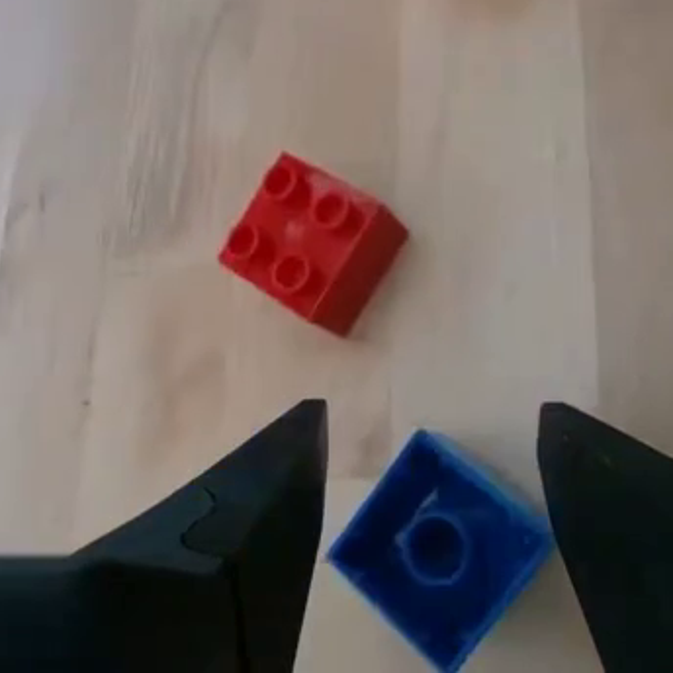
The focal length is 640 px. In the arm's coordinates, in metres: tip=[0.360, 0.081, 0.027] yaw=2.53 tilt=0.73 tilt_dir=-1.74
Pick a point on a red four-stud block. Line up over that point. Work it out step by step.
Red four-stud block: pixel (312, 243)
Where the gripper would land: (464, 449)
Gap right in the picture ≈ -0.031 m
Gap up in the picture ≈ 0.046 m
Picture right, in the arm's axes = (cos(yaw), sin(yaw)) = (cos(2.53), sin(2.53)) = (-0.819, 0.574)
Picture up, in the arm's axes = (-sin(yaw), cos(yaw)) = (-0.574, -0.819)
Move = gap right × picture right + gap up × picture up = -0.031 × (-0.819, 0.574) + 0.046 × (-0.574, -0.819) = (-0.001, -0.055) m
New position = tip + move = (0.360, 0.081) + (-0.001, -0.055) = (0.359, 0.026) m
Length of the move = √((-0.001)² + (-0.055)²) = 0.055 m
Lined up before the move (within 0.02 m)? 0.055 ≥ 0.02, so no
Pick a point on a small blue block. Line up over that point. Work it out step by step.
Small blue block: pixel (433, 544)
Where the gripper would land: (464, 449)
Gap right in the picture ≈ -0.008 m
Gap up in the picture ≈ -0.018 m
Picture right, in the arm's axes = (cos(yaw), sin(yaw)) = (cos(2.53), sin(2.53)) = (-0.819, 0.574)
Picture up, in the arm's axes = (-sin(yaw), cos(yaw)) = (-0.574, -0.819)
Move = gap right × picture right + gap up × picture up = -0.008 × (-0.819, 0.574) + (-0.018) × (-0.574, -0.819) = (0.017, 0.010) m
New position = tip + move = (0.360, 0.081) + (0.017, 0.010) = (0.377, 0.091) m
Length of the move = √(0.017² + 0.010²) = 0.01972 m
Lined up before the move (within 0.02 m)? 0.01972 < 0.02, so yes
